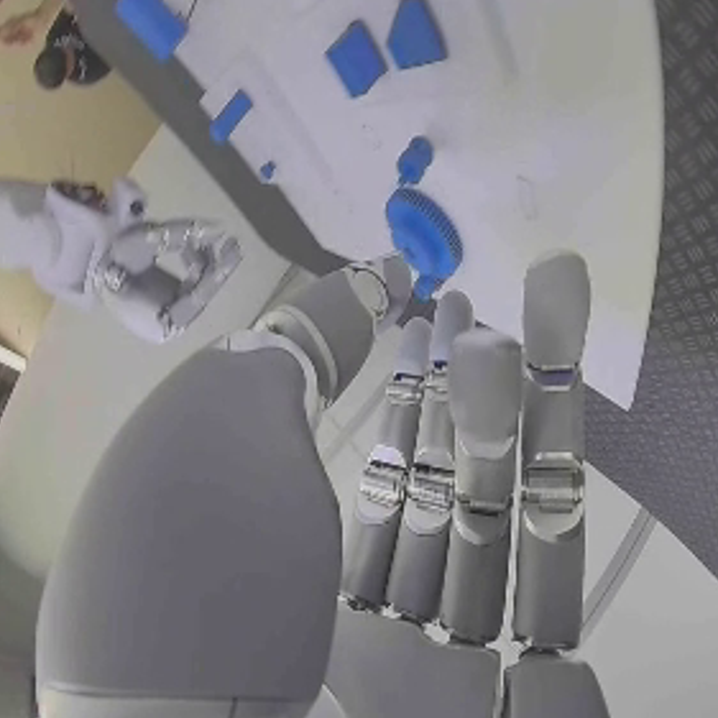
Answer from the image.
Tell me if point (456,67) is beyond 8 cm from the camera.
yep

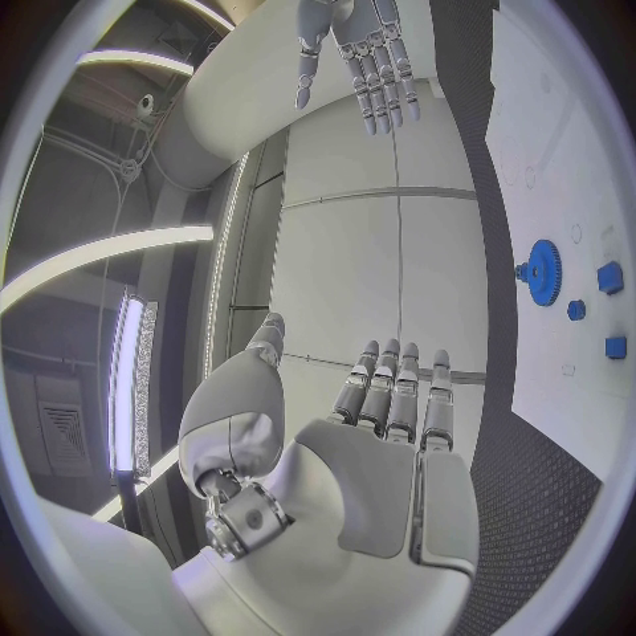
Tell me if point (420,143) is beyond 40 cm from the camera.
yep

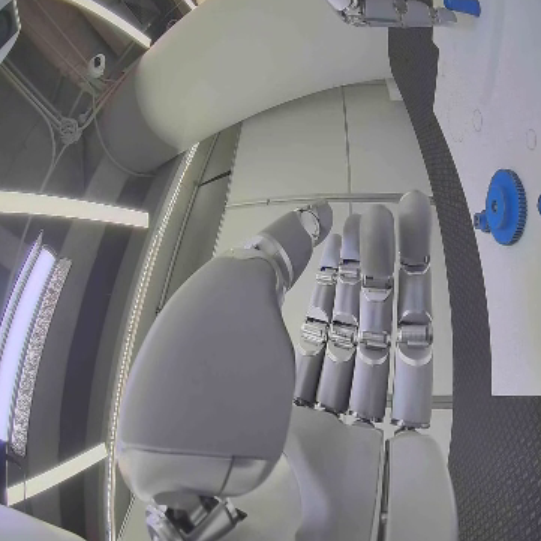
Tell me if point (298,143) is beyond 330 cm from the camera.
nope

